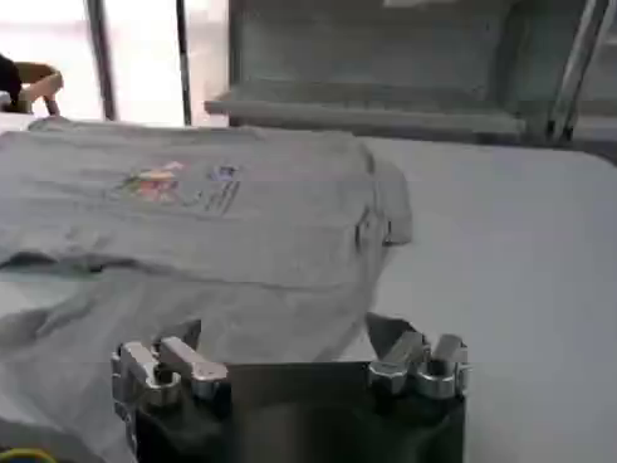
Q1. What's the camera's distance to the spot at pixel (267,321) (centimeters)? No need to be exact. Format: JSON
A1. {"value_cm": 26}

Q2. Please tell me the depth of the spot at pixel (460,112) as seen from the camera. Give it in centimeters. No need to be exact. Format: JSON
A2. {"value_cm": 120}

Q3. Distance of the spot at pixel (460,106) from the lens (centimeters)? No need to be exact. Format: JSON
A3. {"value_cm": 129}

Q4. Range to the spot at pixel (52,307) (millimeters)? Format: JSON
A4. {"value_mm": 253}

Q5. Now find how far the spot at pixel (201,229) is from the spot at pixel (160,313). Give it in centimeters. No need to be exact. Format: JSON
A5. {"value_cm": 12}

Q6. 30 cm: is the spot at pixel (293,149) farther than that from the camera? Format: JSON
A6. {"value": true}

